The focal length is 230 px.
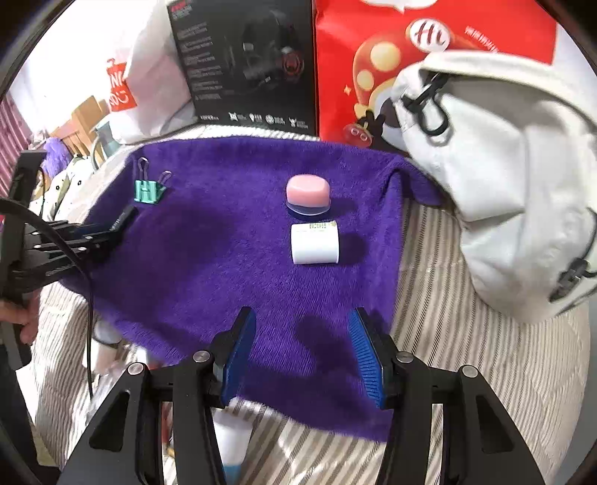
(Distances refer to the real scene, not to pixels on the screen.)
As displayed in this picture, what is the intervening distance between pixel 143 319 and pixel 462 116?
0.901 feet

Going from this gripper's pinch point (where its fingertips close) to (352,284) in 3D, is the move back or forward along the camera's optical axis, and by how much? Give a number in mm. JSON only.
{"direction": "forward", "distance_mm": 33}

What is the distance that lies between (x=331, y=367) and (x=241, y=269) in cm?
9.8

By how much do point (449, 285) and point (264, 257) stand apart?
153mm

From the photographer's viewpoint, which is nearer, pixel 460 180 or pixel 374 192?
pixel 460 180

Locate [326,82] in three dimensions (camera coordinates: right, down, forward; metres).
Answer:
(0.023, -0.177, 0.187)

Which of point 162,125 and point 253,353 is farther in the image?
point 162,125

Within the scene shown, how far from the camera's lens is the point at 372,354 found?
0.080 metres

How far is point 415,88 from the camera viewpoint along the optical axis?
11.2 cm

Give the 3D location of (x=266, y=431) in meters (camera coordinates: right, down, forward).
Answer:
(-0.024, 0.117, 0.116)

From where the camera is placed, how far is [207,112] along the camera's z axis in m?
0.289

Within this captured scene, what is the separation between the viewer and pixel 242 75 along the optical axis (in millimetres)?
216

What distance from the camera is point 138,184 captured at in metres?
0.216

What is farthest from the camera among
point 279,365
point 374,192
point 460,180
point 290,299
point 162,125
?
point 162,125

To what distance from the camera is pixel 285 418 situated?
12.0 centimetres

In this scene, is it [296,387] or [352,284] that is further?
[352,284]

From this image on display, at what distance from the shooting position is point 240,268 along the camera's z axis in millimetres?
174

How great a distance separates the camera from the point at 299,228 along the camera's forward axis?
0.507 ft

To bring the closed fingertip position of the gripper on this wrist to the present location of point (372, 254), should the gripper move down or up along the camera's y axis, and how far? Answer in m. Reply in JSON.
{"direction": "up", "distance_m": 0.036}

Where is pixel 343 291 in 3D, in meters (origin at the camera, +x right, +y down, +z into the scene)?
(0.028, 0.027, 0.160)

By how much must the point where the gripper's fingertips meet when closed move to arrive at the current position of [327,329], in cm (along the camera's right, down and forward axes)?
(1.5, 1.4, 1.8)

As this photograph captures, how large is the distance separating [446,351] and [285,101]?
30.5 cm

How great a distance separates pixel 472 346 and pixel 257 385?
162 millimetres

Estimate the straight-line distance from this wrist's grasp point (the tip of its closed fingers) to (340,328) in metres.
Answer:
0.032

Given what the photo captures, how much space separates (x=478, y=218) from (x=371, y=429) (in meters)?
0.152

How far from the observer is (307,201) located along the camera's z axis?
0.566ft

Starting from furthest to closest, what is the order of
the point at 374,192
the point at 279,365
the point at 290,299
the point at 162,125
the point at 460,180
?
the point at 162,125 > the point at 374,192 > the point at 290,299 > the point at 279,365 > the point at 460,180
